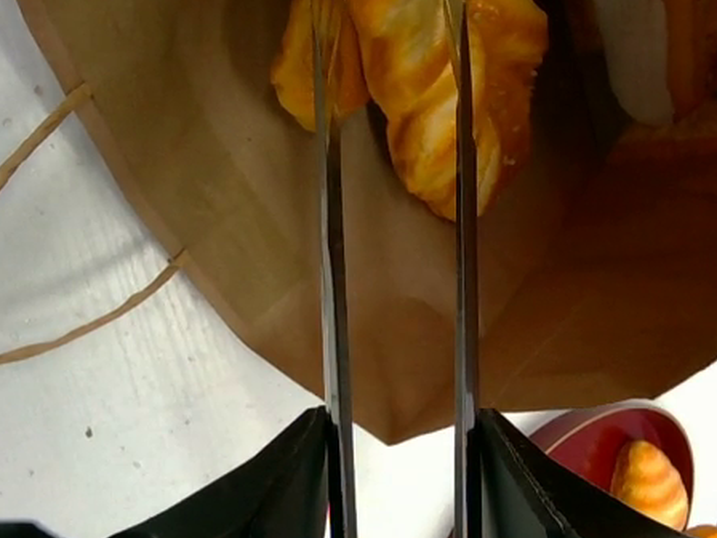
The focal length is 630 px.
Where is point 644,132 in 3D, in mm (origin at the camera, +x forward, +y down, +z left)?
(364, -81, -169)

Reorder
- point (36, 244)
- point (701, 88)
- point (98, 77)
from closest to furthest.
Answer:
point (98, 77) < point (36, 244) < point (701, 88)

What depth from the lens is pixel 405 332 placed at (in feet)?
0.934

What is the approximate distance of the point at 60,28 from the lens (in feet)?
0.663

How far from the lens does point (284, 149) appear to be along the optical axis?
27.9cm

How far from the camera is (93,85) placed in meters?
0.218

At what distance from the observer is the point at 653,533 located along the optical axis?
0.069 metres

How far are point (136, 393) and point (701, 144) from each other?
0.321 m

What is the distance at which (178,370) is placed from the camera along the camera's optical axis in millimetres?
293

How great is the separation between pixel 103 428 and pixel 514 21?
244 mm

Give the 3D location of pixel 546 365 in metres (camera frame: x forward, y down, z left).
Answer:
(0.218, 0.034, -0.067)

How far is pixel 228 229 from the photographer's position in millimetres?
266

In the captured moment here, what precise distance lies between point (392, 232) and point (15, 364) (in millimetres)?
169

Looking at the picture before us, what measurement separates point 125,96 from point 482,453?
179 mm

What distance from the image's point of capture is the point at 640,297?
24.2cm

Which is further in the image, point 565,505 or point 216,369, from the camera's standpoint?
point 216,369

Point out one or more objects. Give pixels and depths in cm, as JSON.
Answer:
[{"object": "braided loaf", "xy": [416, 87], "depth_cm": 23.9}]
